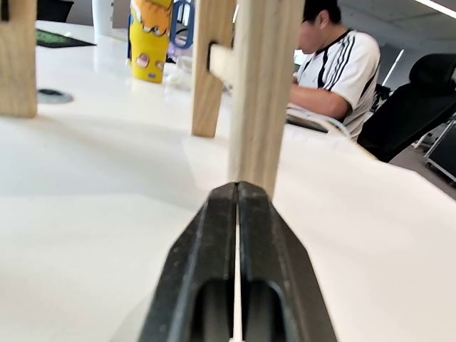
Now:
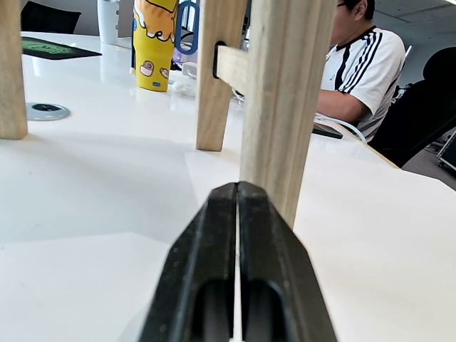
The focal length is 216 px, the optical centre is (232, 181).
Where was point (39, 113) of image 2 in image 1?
[46, 97]
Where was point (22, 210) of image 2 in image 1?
[43, 173]
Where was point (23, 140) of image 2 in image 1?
[33, 118]
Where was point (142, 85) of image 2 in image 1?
[138, 76]
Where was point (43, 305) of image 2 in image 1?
[69, 240]
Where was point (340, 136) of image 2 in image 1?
[326, 131]
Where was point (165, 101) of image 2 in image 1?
[160, 92]
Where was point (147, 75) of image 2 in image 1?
[143, 67]
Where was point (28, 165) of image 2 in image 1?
[42, 140]
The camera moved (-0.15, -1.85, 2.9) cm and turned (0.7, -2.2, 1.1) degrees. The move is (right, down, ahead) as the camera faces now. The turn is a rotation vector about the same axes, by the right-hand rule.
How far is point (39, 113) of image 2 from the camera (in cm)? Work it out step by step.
Same point in image 1: (46, 97)
Lens distortion: small
With the camera's turn undone = (46, 97) rotated by (-0.7, 2.2, -1.1) degrees = (59, 106)
Shift in x = 59 - 39 = 20 px
Pixels from centre = 59 - 232 = -173 px
Depth = (focal length · move right - pixels from centre · move ahead) / shift = (216 · (-0.15) - (-173) · 2.9) / 20 = (-32.4 - (-501.7)) / 20 = 469.3 / 20 = 23.5 cm
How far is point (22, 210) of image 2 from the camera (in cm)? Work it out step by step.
Same point in image 1: (43, 173)
Lens distortion: small
With the camera's turn undone = (43, 173) rotated by (-0.7, 2.2, -1.1) degrees = (57, 179)
Shift in x = 57 - 22 = 35 px
Pixels from centre = 57 - 232 = -175 px
Depth = (focal length · move right - pixels from centre · move ahead) / shift = (216 · (-0.15) - (-175) · 2.9) / 35 = (-32.4 - (-507.5)) / 35 = 475.1 / 35 = 13.6 cm
